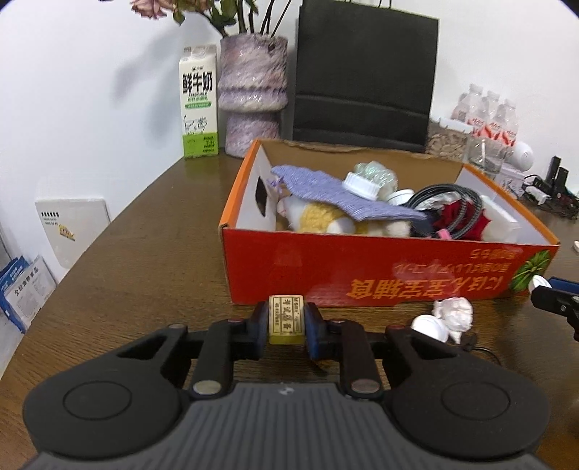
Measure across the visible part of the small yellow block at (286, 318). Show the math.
Actual span: about 2.6 cm
Opposite edges: (286, 294), (286, 345)
Span in the image = 345 - 294 = 51 px
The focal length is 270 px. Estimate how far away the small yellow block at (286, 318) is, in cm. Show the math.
Depth = focal length * actual span / span in the image = 270 * 2.6 / 51 = 13.8 cm
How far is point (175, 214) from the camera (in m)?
0.32
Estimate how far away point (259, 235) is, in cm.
16.4
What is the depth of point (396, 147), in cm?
46.8
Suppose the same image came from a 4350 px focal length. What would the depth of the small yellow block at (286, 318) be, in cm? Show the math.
Depth = focal length * actual span / span in the image = 4350 * 2.6 / 51 = 221.8 cm
